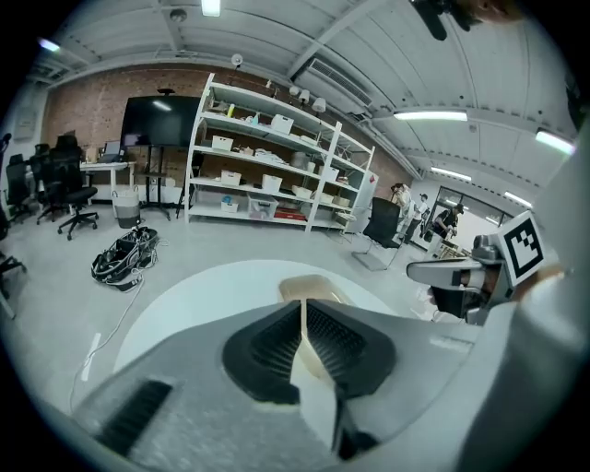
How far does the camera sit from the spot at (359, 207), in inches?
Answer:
119.1 inches
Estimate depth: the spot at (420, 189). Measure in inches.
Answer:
178.5 inches
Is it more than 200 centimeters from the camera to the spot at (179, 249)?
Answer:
nope
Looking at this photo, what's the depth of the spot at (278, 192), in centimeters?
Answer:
217.4 centimeters
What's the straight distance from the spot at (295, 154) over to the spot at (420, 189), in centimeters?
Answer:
565.2 centimeters
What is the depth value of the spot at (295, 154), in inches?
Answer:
84.2 inches
